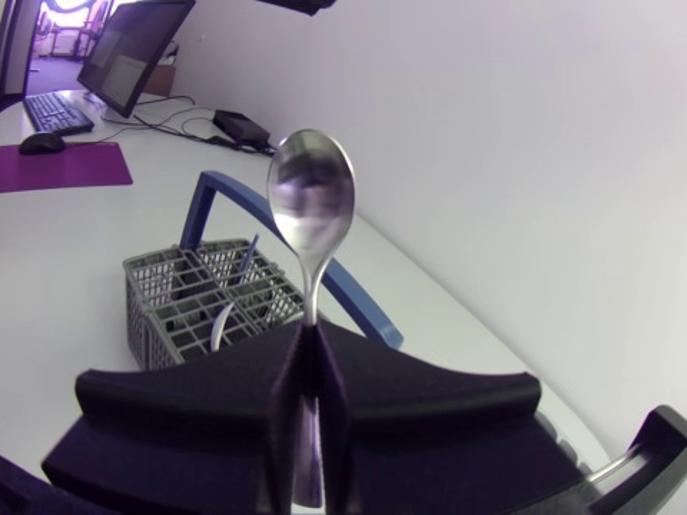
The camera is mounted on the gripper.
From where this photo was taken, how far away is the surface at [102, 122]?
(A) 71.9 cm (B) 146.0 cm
(A) 71.9 cm

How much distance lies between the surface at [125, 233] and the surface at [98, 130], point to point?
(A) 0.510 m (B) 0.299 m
(A) 0.510 m

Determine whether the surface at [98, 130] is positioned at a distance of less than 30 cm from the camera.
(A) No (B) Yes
(A) No

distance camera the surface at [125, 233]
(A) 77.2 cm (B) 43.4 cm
(B) 43.4 cm

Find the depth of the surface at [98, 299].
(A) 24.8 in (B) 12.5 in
(B) 12.5 in

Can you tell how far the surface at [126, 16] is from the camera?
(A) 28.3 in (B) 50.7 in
(A) 28.3 in

